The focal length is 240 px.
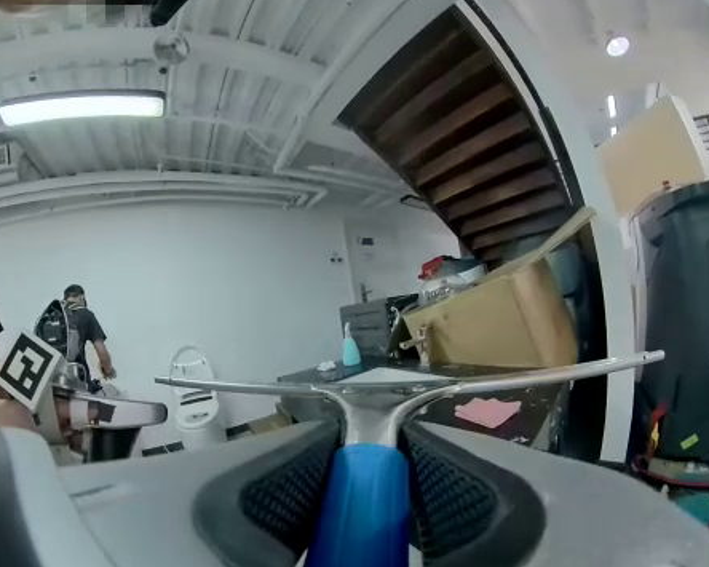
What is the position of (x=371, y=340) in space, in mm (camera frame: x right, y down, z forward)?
(100, 347, 1423)

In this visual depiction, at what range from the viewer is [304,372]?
1065 mm

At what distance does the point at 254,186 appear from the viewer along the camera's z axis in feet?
7.686

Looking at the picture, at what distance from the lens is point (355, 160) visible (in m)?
2.668

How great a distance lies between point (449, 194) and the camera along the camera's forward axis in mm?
2187

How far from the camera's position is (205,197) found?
90.44 inches

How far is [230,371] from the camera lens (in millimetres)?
2208

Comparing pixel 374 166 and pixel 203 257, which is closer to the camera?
pixel 203 257

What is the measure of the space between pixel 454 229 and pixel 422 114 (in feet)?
4.201

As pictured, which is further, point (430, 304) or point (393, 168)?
point (393, 168)

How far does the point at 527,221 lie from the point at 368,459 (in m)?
2.743

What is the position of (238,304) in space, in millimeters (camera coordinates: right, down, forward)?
(-1215, 203, 2412)

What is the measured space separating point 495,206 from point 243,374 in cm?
305.2

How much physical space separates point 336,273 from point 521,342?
265.6 cm

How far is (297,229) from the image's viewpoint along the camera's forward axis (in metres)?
2.962

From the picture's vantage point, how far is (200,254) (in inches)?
90.58

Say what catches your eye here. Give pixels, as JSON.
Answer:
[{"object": "blade", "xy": [380, 388]}]

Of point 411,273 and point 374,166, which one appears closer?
point 374,166
